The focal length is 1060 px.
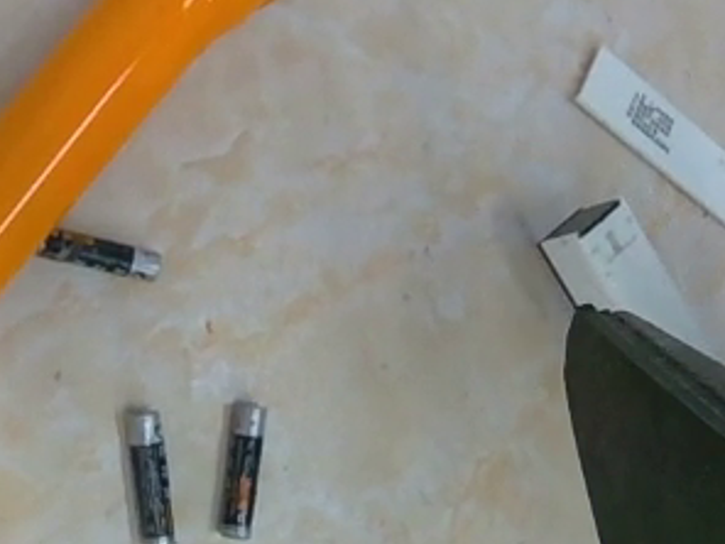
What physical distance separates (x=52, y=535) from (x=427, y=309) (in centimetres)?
15.3

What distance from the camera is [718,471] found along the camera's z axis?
0.365ft

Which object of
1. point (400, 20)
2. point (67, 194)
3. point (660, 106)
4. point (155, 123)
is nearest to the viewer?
point (67, 194)

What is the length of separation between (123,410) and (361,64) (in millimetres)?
150

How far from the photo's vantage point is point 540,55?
42.8 centimetres

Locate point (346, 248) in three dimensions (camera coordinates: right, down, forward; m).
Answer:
(-0.007, -0.009, 0.377)

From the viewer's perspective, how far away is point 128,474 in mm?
332

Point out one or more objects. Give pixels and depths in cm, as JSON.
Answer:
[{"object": "orange tube", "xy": [62, 140], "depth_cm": 29.2}]

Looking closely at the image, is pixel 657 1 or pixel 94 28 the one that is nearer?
pixel 94 28

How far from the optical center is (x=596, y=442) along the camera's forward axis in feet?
0.479

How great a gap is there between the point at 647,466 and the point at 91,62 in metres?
0.219

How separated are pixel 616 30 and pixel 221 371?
0.227m

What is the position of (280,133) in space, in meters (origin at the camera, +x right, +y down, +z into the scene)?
(-0.029, -0.048, 0.366)

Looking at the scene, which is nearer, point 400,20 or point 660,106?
point 400,20

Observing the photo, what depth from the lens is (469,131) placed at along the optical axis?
40.7 cm

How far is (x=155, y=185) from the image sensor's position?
341 millimetres

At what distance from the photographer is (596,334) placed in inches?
5.78

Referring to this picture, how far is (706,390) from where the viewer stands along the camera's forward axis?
123mm
